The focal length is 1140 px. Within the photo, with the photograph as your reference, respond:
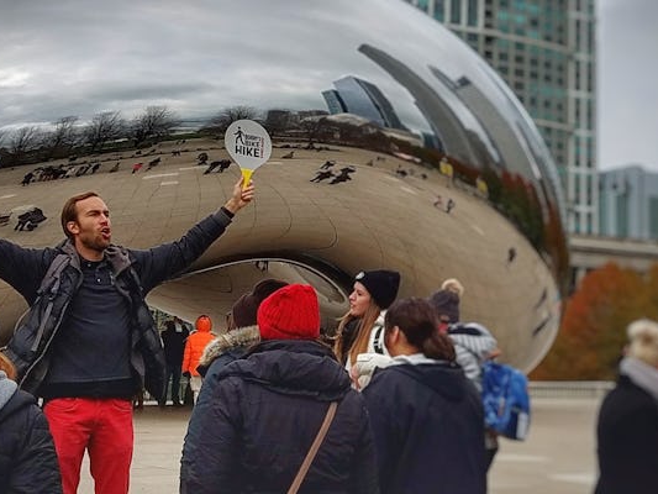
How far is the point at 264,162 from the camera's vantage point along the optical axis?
8.35ft

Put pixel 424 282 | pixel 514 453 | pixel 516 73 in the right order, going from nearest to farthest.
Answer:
1. pixel 424 282
2. pixel 516 73
3. pixel 514 453

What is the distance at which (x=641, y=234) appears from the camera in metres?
5.74

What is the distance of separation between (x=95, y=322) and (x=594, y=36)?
5.95 m

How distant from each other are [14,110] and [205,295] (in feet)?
2.27

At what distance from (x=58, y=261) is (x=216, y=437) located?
56cm

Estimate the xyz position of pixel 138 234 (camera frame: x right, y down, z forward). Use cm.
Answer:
(-42, -3, 252)

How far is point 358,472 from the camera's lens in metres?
2.85

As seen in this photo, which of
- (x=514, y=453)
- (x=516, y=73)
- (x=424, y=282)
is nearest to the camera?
(x=424, y=282)

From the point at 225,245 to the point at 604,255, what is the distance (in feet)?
14.9

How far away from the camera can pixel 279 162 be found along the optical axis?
2562 mm

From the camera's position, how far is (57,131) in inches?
92.7

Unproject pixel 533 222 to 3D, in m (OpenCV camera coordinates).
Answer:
(0.60, -0.07, 3.40)

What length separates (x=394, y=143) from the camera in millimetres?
2751

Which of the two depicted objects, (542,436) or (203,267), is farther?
(542,436)

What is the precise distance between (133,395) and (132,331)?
0.48 ft

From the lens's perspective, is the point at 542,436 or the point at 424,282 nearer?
the point at 424,282

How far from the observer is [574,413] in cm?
1506

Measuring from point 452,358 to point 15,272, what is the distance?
4.85 feet

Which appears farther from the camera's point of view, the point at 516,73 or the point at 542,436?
the point at 542,436

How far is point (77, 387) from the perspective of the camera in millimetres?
2465

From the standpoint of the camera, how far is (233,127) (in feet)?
8.16

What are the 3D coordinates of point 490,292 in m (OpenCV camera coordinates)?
(0.46, 0.13, 3.32)
